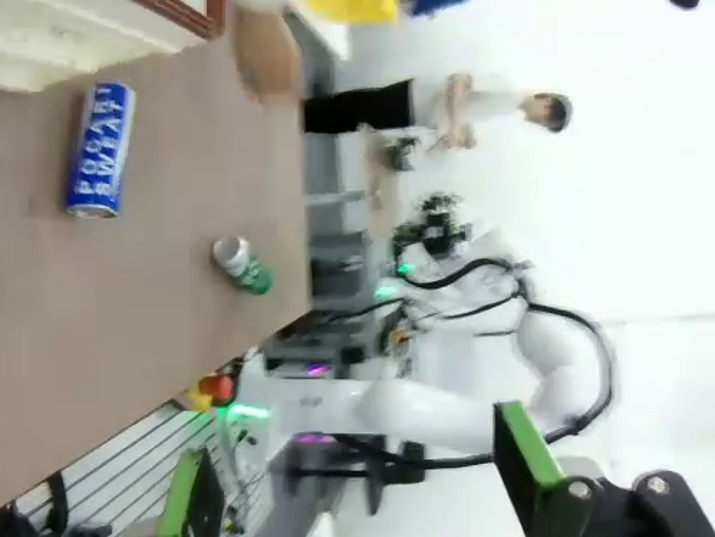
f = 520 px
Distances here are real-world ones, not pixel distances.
straight-line distance the point at x=460, y=507 to the point at x=664, y=328: 2.25 m
straight-line distance the point at x=323, y=474 to the point at x=531, y=450: 3.72 m
straight-line distance the point at x=79, y=204 to the point at x=618, y=122: 4.16 m
distance from camera to the point at x=79, y=204: 0.43 m
the point at x=460, y=507 z distance from camera: 3.74 m
the point at x=323, y=474 depth (from camera): 3.53 m
